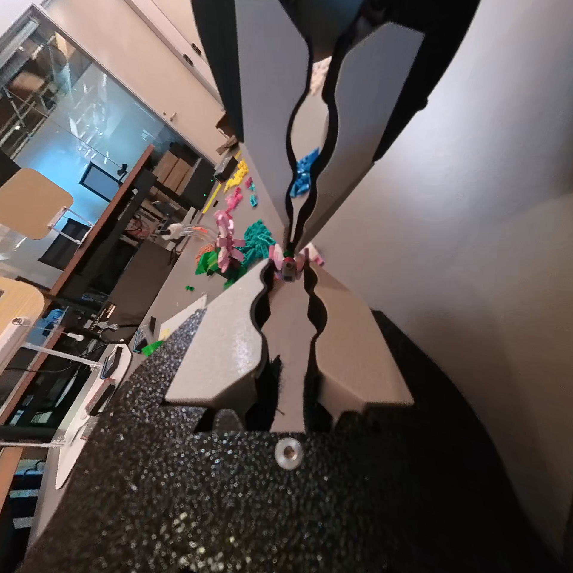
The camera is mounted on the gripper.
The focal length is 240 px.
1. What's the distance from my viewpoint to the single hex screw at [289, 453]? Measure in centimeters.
I'd estimate 5.2 centimeters.
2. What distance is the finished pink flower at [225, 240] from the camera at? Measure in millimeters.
It's roughly 233 millimeters from the lens.
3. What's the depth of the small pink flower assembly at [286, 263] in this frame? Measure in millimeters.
Close to 142 millimeters.
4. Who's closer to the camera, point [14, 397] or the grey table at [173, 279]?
Looks like the grey table at [173, 279].
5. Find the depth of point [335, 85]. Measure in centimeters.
The camera is 8.9 centimeters from point [335, 85].
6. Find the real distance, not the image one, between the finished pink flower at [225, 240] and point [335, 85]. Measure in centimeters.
I get 16.6 centimeters.
